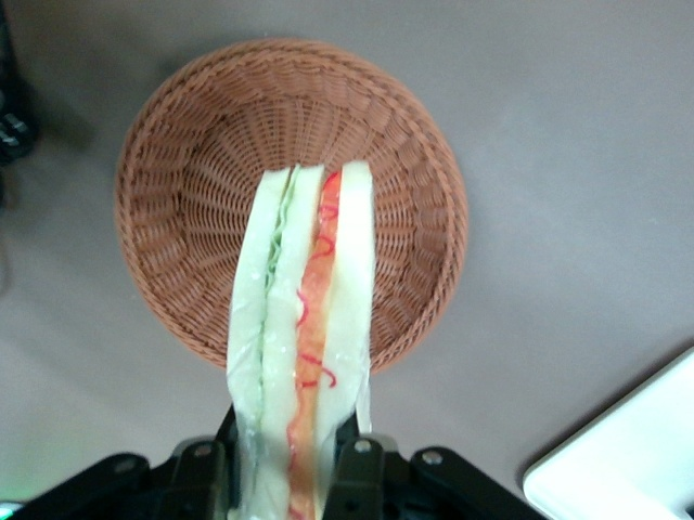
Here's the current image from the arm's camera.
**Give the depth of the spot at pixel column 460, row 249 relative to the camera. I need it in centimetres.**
Around 33.0 cm

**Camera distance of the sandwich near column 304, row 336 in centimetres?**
Around 13.2 cm

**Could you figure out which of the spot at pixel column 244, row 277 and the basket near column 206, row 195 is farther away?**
The basket near column 206, row 195

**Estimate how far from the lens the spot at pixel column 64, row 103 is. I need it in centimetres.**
Around 37.9 cm

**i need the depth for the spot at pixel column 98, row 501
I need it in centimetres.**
Around 9.7 cm

